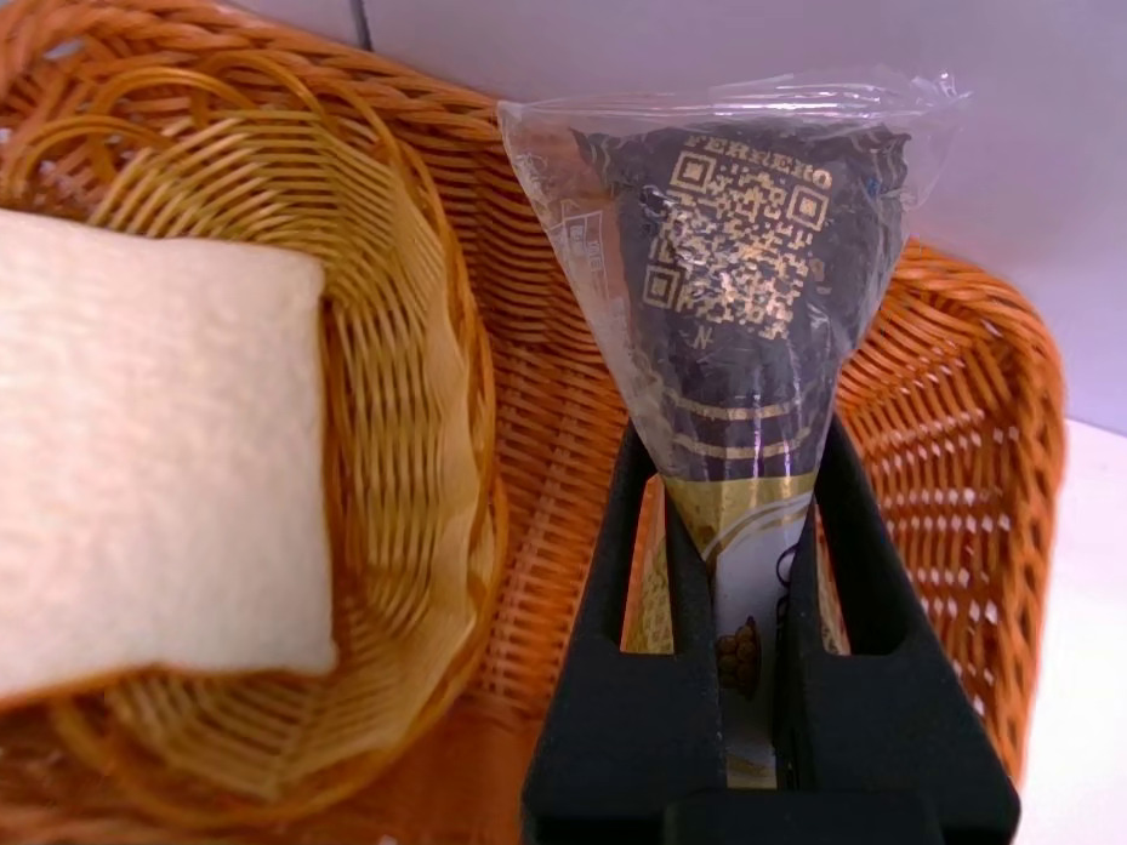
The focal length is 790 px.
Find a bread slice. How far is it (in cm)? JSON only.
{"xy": [100, 547], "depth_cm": 16.2}
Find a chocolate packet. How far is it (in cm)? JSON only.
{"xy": [769, 262], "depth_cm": 7.8}
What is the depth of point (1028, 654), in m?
0.210
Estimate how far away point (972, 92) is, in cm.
17.3
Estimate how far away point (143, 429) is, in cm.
17.2
